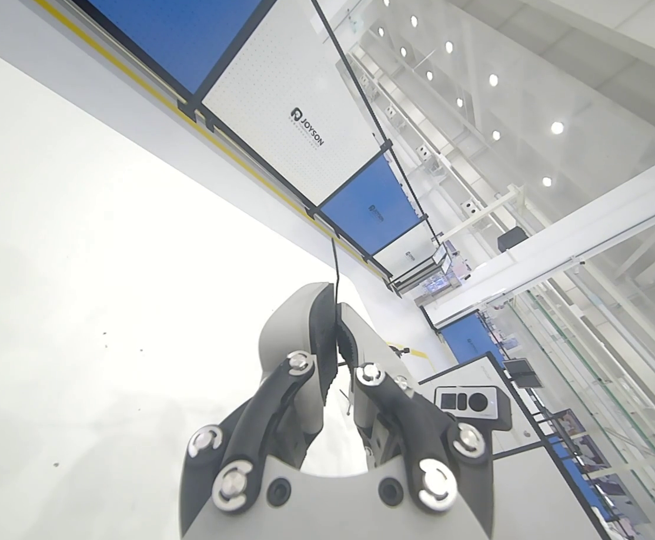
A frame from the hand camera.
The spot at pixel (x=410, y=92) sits 570 cm from the camera.
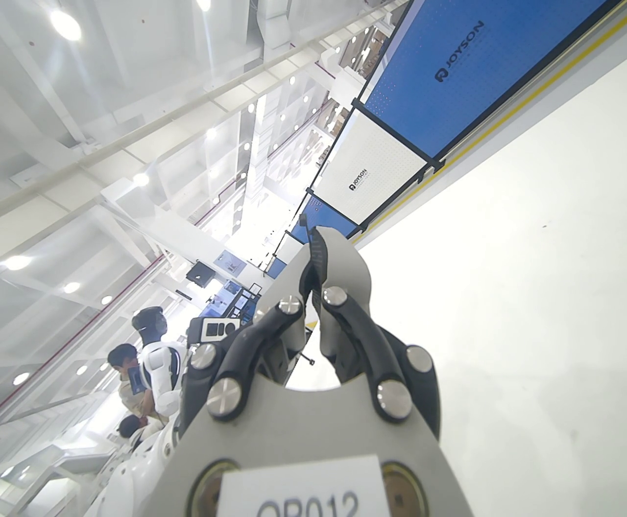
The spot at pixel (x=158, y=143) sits 559 cm from the camera.
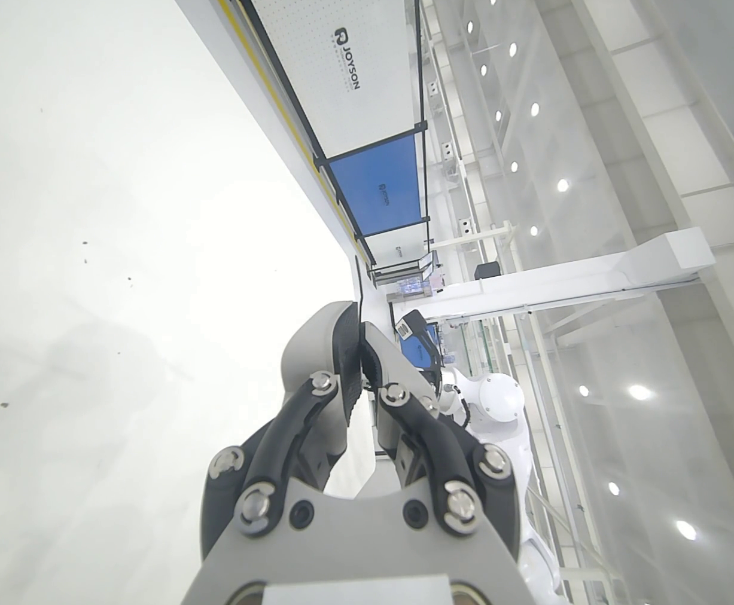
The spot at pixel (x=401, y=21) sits 169 cm from the camera.
